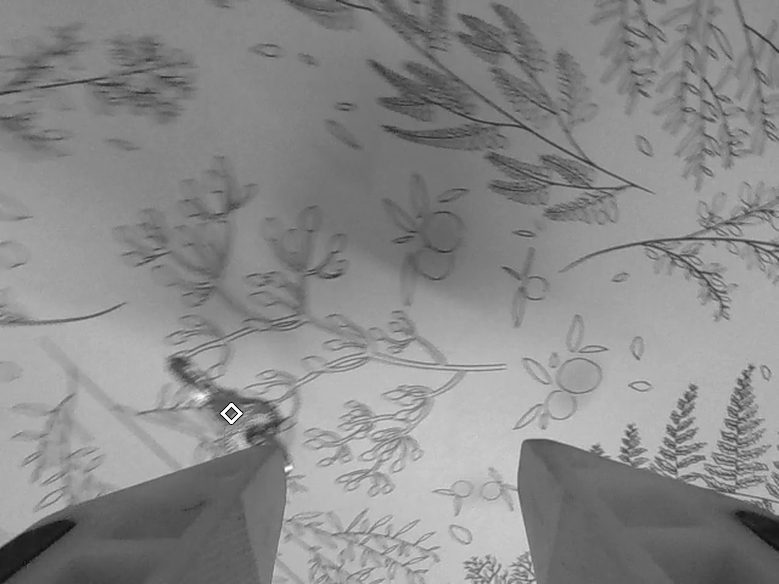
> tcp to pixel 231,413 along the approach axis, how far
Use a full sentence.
Along the gripper's pointing direction, pixel 231,413 lies ahead of the fingertips by 30 millimeters.
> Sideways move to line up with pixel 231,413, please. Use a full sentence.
I need to move sideways to line up with pixel 231,413, and the move is 45 millimeters left.
